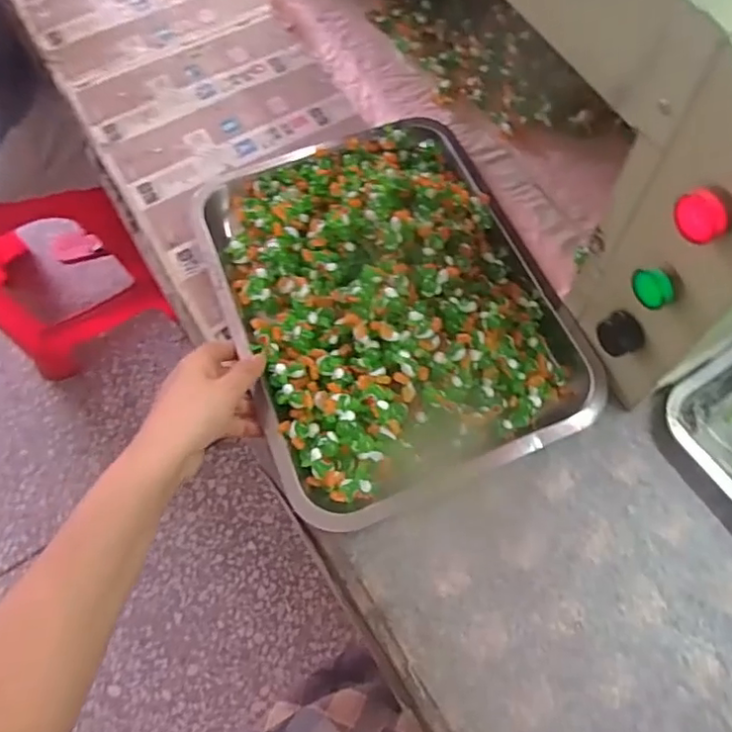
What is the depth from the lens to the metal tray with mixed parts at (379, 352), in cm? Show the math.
Opposite edges: (324, 142), (465, 467)
Physical size across the line of sight ~ 29.6 cm
Size in the image = sqrt((465 - 324)**2 + (467 - 142)**2) = 354 px
Focal length ~ 590 px
Depth = focal length * physical size / size in the image = 590 * 29.6 / 354 = 49.3 cm
